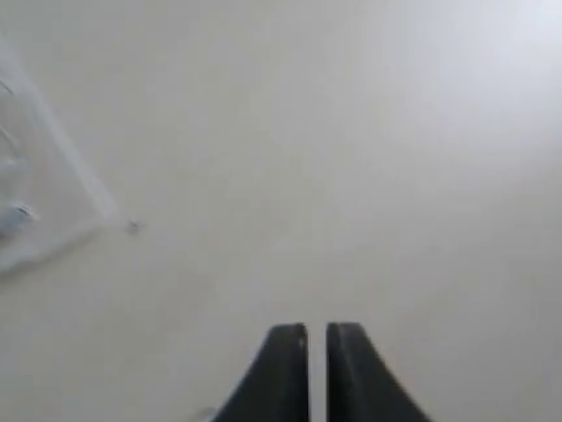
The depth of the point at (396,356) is 0.371 m.
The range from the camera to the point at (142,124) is 0.367 m.
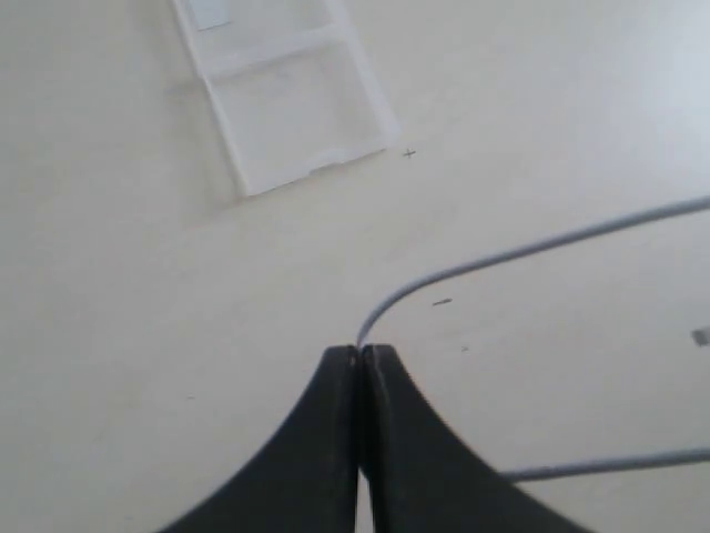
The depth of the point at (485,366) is 0.347 m.
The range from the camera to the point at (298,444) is 0.079 m.
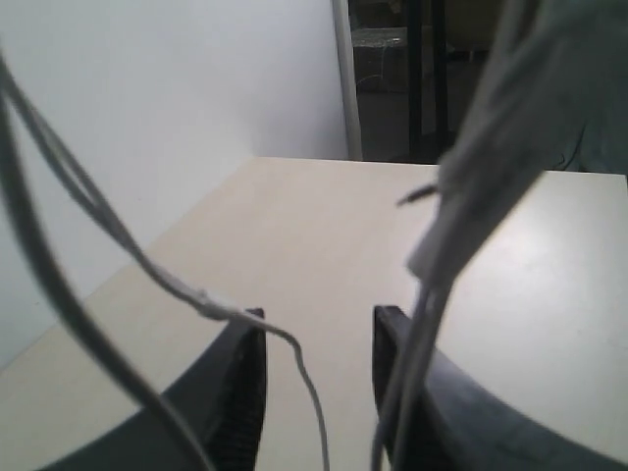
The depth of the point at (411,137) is 2.561 m.
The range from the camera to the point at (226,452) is 0.088 m.
